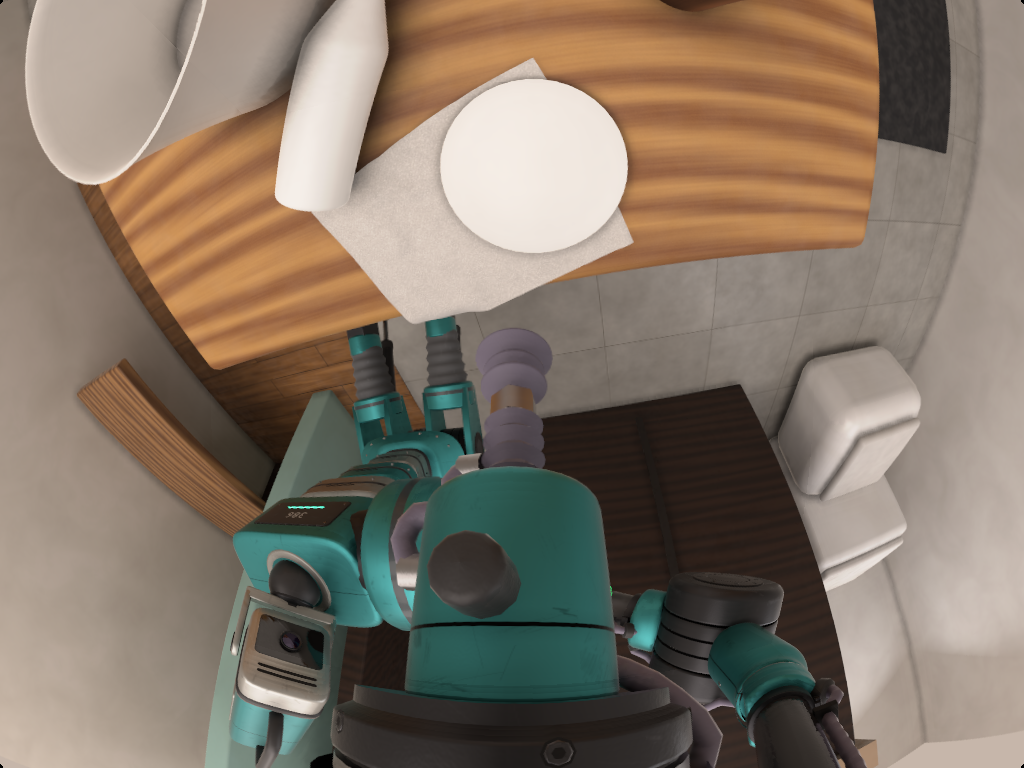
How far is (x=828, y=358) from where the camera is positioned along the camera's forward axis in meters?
1.365

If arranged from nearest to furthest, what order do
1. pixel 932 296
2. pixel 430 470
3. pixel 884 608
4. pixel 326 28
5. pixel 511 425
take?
1. pixel 511 425
2. pixel 326 28
3. pixel 430 470
4. pixel 932 296
5. pixel 884 608

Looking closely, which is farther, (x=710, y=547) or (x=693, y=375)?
(x=693, y=375)

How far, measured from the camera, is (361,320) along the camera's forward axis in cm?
45.7

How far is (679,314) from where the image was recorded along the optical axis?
1.351 meters

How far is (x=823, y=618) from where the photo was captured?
0.799m

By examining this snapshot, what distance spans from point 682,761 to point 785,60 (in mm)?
489

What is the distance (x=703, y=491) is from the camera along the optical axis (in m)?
1.289

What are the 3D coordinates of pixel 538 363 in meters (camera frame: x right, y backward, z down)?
(0.008, -0.115, -0.006)

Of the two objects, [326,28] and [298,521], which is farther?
[298,521]

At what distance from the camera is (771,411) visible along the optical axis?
1738 millimetres

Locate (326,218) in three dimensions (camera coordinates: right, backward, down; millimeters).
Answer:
(-201, -357, -180)

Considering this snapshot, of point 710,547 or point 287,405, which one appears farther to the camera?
point 287,405

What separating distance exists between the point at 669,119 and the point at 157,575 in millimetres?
2263

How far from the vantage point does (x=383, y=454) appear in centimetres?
72.9

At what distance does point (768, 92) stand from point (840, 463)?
1.753 metres

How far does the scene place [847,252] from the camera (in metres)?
1.079

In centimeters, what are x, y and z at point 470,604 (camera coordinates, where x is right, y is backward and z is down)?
(-0.6, -4.5, 2.9)

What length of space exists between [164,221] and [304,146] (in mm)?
305

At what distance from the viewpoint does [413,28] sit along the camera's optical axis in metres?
0.229

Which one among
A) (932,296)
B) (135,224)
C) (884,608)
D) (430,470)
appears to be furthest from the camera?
(884,608)

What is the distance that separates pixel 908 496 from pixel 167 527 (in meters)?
4.283

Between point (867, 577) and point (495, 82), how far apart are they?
10.948 ft
